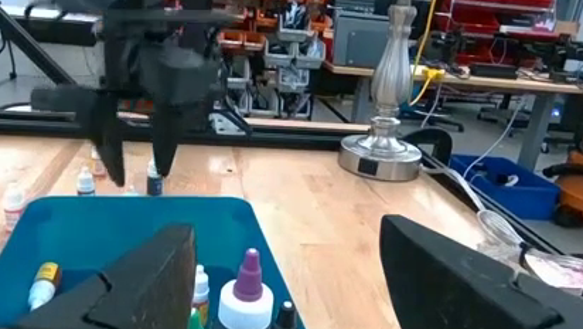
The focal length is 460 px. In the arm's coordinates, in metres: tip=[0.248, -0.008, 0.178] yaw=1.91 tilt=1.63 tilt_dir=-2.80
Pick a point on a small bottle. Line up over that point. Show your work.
Small bottle: pixel (37, 291)
Going straight down, the gripper lands: below the picture
Offset right in the picture ~ -0.155 m
Offset up in the picture ~ 0.203 m
Picture right, in the arm's axes = (cos(yaw), sin(yaw)) = (cos(1.91), sin(1.91)) = (-0.333, 0.943)
Picture up, in the arm's axes = (-sin(yaw), cos(yaw)) = (-0.943, -0.333)
Move = offset right * picture right + offset up * picture up = -0.155 * (-0.333, 0.943) + 0.203 * (-0.943, -0.333) = (-0.140, -0.214) m
New position = tip + move = (0.248, -0.008) + (-0.140, -0.214) = (0.108, -0.222) m
Length of the move = sqrt((-0.140)**2 + (-0.214)**2) = 0.256 m
Lined up before the move (within 0.02 m)? 0.256 >= 0.02, so no
